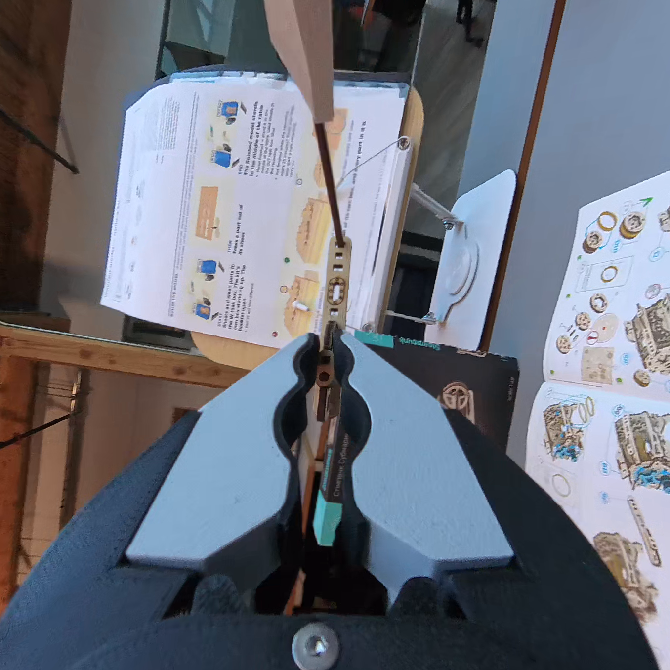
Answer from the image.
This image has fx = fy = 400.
Judging by eye, the open booklet at pixel (655,333) is 25.6 cm from the camera.
For pixel (397,566) versus the stick at pixel (329,184), closer to the camera is pixel (397,566).
Going straight from the open booklet at pixel (655,333) to the stick at pixel (329,184) covers 23.4 cm.
In this photo, of pixel (562,488) and the thin slotted wooden strip at pixel (337,287), the one closer to the camera is the thin slotted wooden strip at pixel (337,287).
Of pixel (121,370) and pixel (315,22), the one nearer the lens is pixel (315,22).
